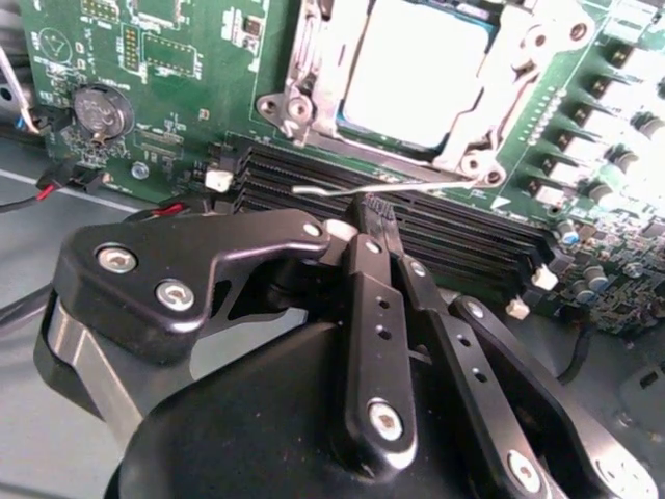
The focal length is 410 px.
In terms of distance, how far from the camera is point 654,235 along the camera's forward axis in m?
0.175

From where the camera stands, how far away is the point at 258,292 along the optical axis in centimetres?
11.0

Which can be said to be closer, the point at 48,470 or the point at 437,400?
the point at 437,400

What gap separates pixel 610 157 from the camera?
0.156 meters

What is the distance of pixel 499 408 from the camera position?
0.251 ft

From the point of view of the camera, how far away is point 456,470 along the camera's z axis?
6.8 centimetres

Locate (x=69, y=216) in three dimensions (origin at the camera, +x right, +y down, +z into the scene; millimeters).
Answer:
(-115, -13, 179)

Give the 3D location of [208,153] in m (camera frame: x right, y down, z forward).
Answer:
(-0.053, -0.040, 0.176)

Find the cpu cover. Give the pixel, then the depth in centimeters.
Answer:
(312, 73), 14.6 centimeters

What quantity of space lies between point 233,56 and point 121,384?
0.414 ft

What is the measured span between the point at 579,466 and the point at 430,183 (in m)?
0.117

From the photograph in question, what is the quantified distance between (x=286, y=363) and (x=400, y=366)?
0.021 metres

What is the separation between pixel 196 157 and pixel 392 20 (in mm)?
98

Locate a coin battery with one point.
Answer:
[102,112]

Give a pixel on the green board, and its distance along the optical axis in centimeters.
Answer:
[177,62], 15.5 centimeters

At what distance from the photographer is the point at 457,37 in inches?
5.18

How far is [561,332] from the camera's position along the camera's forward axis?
0.206 metres

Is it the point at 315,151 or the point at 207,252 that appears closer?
the point at 207,252

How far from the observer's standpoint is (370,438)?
5.9 cm

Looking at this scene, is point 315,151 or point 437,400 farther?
point 315,151
